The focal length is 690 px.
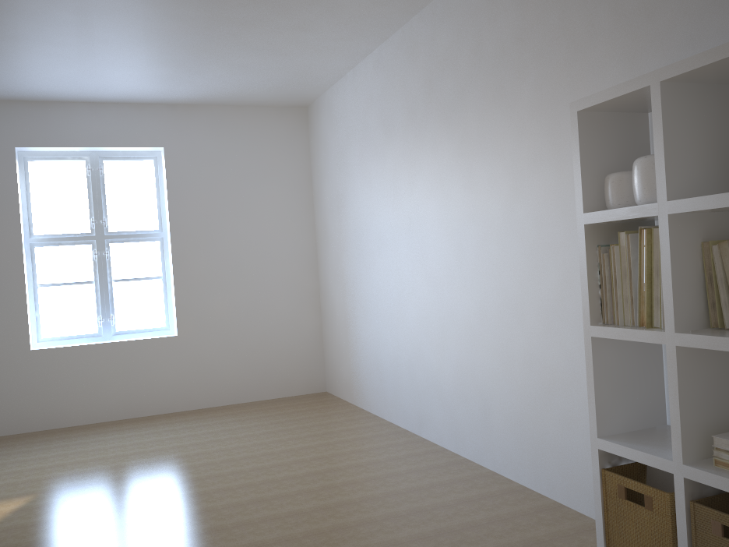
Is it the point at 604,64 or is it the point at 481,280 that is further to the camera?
the point at 481,280

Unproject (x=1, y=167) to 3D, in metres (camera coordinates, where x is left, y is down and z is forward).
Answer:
(3.02, -0.88, 5.81)

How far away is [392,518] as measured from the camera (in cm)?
329

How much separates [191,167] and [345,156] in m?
1.52

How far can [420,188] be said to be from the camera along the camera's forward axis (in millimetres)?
4537

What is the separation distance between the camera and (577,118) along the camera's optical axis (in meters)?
2.49

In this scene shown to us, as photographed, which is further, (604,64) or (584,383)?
(584,383)

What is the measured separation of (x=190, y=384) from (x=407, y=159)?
10.1 feet

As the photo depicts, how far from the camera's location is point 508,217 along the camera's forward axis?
141 inches

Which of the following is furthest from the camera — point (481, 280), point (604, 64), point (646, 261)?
point (481, 280)

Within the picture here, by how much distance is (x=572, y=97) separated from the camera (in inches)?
120

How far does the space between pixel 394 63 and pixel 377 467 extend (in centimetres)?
269

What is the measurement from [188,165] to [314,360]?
86.2 inches

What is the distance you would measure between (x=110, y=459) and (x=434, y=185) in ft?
9.48

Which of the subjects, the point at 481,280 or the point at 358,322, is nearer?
the point at 481,280

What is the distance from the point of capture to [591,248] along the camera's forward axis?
98.5 inches

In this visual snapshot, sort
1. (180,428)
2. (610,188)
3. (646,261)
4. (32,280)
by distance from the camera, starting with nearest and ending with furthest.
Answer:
(646,261)
(610,188)
(180,428)
(32,280)

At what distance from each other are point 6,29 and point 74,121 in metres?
1.81

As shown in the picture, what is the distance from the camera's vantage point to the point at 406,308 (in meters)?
4.86

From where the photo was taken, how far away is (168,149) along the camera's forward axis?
20.6ft

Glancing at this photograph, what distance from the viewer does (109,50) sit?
15.5 ft

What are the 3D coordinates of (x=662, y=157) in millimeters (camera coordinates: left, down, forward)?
(-923, -361, 2127)

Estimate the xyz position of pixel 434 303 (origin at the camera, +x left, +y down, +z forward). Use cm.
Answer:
(-46, 19, 445)
